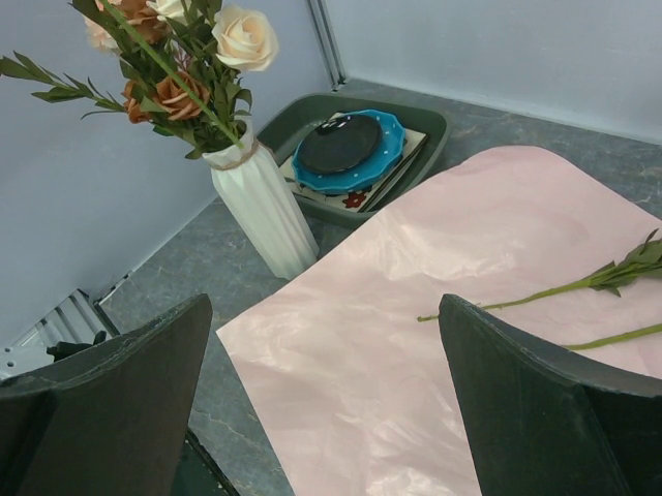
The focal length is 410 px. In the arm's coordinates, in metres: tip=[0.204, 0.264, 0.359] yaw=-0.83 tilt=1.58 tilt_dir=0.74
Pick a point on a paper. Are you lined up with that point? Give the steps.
Paper: at (345, 377)
Going straight down, the gripper lands at: (428, 486)
Offset right in the image ≈ -0.079 m
Offset up in the image ≈ 0.121 m
Image right, in the arm's axes = (cos(yaw), sin(yaw)) = (cos(-0.83), sin(-0.83)) = (0.675, -0.738)
Image up, in the arm's axes = (-sin(yaw), cos(yaw)) = (0.738, 0.675)
Move = offset right × image right + offset up × image up = -0.079 × (0.675, -0.738) + 0.121 × (0.738, 0.675) = (0.036, 0.140) m
Target = tip + move = (0.204, 0.264) + (0.036, 0.140) = (0.240, 0.404) m
Distance to move = √(0.036² + 0.140²) = 0.145 m
Lined up (within 0.02 m)? 0.145 ≥ 0.02, so no
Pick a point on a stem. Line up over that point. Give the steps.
Stem: at (654, 330)
Going straight down, the gripper lands at: (428, 486)
Offset right in the image ≈ 0.258 m
Offset up in the image ≈ 0.127 m
Image right, in the arm's axes = (cos(yaw), sin(yaw)) = (cos(-0.83), sin(-0.83)) = (0.675, -0.738)
Image up, in the arm's axes = (-sin(yaw), cos(yaw)) = (0.738, 0.675)
Move = offset right × image right + offset up × image up = 0.258 × (0.675, -0.738) + 0.127 × (0.738, 0.675) = (0.268, -0.105) m
Target = tip + move = (0.204, 0.264) + (0.268, -0.105) = (0.472, 0.159) m
Distance to move = √(0.268² + (-0.105)²) = 0.288 m
Lined up to begin with (within 0.02 m)? 0.288 ≥ 0.02, so no
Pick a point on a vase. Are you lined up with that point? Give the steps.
Vase: at (251, 186)
Going straight down, the gripper lands at: (428, 486)
Offset right in the image ≈ -0.136 m
Offset up in the image ≈ 0.284 m
Image right, in the arm's axes = (cos(yaw), sin(yaw)) = (cos(-0.83), sin(-0.83)) = (0.675, -0.738)
Image up, in the arm's axes = (-sin(yaw), cos(yaw)) = (0.738, 0.675)
Move = offset right × image right + offset up × image up = -0.136 × (0.675, -0.738) + 0.284 × (0.738, 0.675) = (0.118, 0.292) m
Target = tip + move = (0.204, 0.264) + (0.118, 0.292) = (0.322, 0.556) m
Distance to move = √(0.118² + 0.292²) = 0.315 m
Lined up (within 0.02 m)? 0.315 ≥ 0.02, so no
